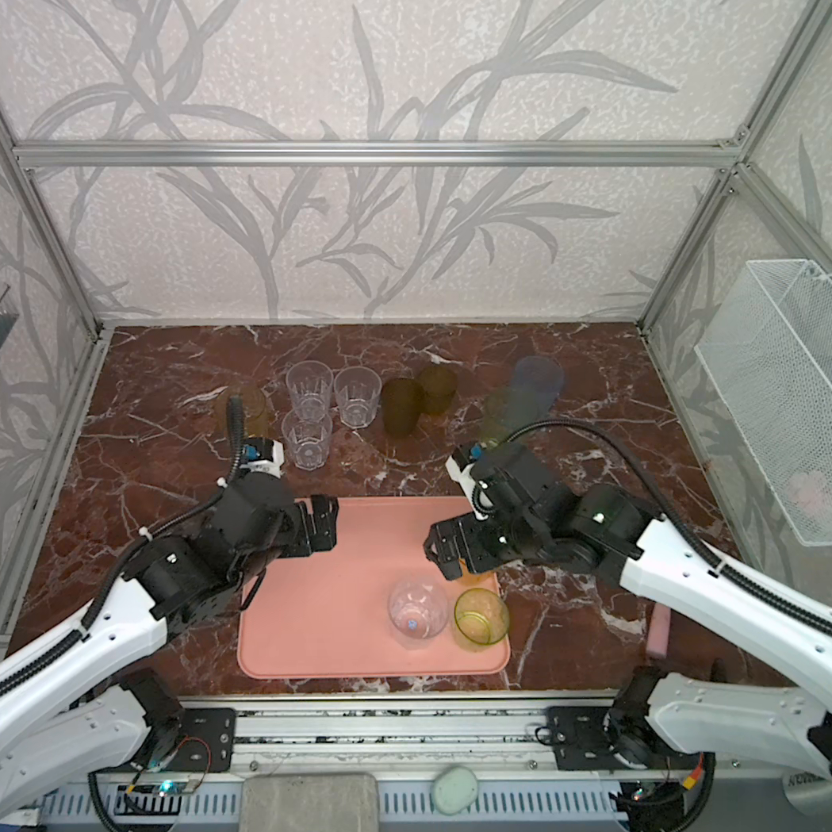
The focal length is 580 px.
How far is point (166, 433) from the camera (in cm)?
106.6
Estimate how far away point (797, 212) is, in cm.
87.6
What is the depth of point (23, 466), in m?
1.034
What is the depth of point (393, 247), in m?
1.147
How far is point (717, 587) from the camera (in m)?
0.470
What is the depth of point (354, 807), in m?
0.681
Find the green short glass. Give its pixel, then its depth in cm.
(481, 617), 84.4 cm
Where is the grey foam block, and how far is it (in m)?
(277, 810), 0.679 m
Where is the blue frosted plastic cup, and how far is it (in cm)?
(536, 383), 100.7 cm
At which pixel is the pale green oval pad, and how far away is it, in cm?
(455, 789), 69.8 cm
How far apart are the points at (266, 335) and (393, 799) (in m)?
0.821
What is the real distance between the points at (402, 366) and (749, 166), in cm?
67.7
